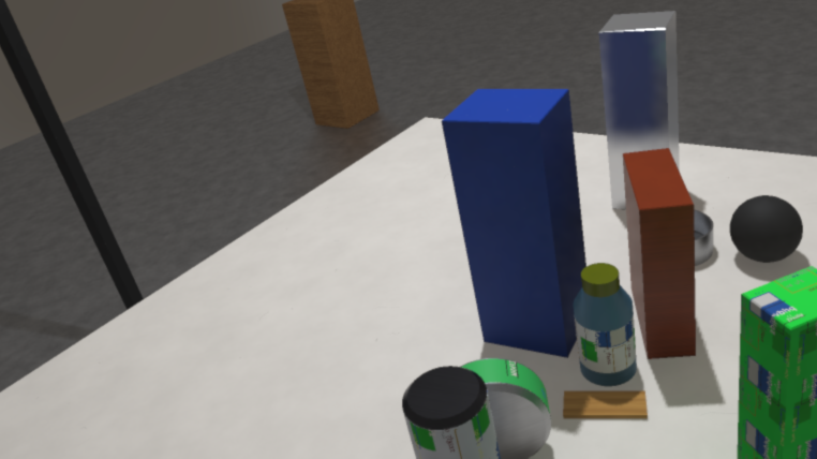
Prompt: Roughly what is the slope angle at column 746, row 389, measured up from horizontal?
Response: 90 deg

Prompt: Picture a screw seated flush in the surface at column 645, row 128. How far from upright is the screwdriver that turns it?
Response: 90 deg

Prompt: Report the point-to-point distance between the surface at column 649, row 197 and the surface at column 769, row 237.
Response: 18.6 cm

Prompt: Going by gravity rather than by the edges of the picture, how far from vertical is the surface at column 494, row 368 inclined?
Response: 80 deg

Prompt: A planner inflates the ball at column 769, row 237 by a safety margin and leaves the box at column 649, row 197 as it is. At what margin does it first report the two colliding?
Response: 6.9 cm

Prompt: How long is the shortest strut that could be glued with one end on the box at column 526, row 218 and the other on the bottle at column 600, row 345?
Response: 1.3 cm

